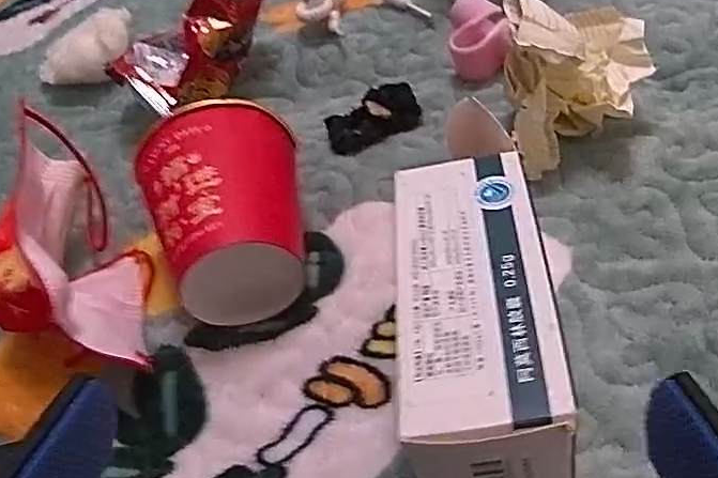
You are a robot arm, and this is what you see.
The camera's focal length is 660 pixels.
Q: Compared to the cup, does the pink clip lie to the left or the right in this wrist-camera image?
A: Right
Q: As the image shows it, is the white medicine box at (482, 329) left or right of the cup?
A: Right
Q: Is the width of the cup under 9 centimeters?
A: Yep
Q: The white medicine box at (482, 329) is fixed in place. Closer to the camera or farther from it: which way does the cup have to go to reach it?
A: Closer
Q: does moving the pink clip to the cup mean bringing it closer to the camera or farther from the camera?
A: Closer
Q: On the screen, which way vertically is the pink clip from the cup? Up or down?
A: Up
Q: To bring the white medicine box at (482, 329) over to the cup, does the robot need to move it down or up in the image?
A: Up
